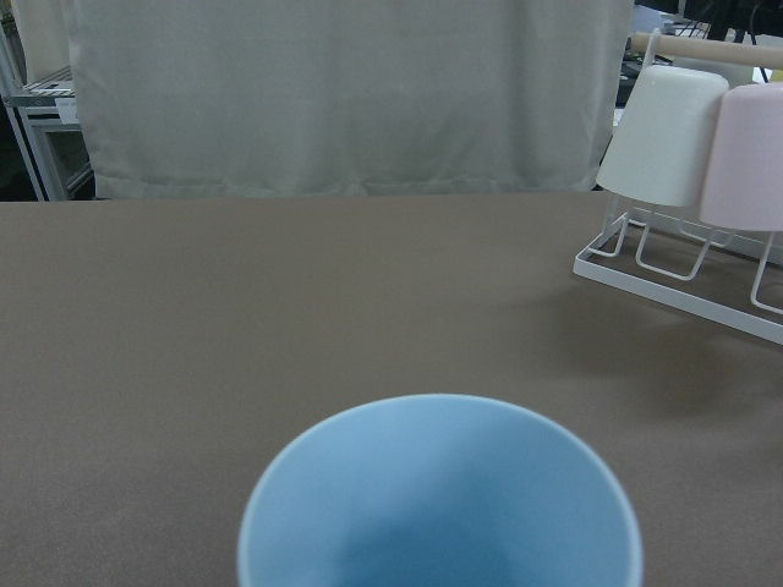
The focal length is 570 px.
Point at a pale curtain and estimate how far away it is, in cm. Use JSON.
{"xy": [344, 99], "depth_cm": 110.8}
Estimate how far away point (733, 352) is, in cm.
38.3
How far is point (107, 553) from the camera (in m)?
0.261
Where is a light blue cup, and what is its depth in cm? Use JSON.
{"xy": [441, 491], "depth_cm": 17.6}
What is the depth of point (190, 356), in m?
0.380
